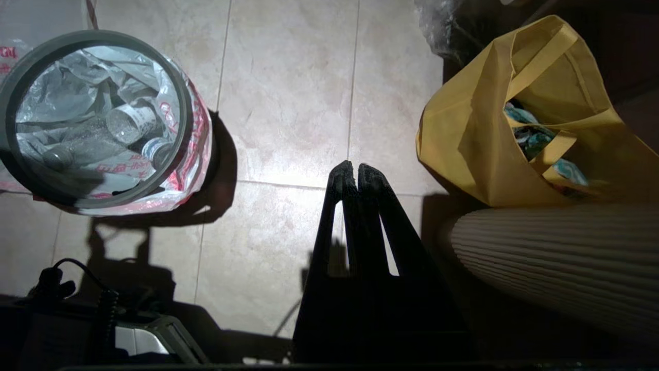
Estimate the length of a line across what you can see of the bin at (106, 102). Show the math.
Real size ≈ 25.6 cm
Opposite edges: (106, 30), (106, 215)
Size in pixels = 215 - 30 = 185 px
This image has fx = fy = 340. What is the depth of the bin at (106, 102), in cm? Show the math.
Depth = focal length × real size / size in pixels = 340 × 25.6 / 185 = 47.0 cm
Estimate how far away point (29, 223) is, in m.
0.702
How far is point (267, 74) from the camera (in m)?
0.757
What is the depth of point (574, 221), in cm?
39.1
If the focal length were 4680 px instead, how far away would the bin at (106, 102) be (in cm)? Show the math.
Depth = focal length × real size / size in pixels = 4680 × 25.6 / 185 = 647.6 cm
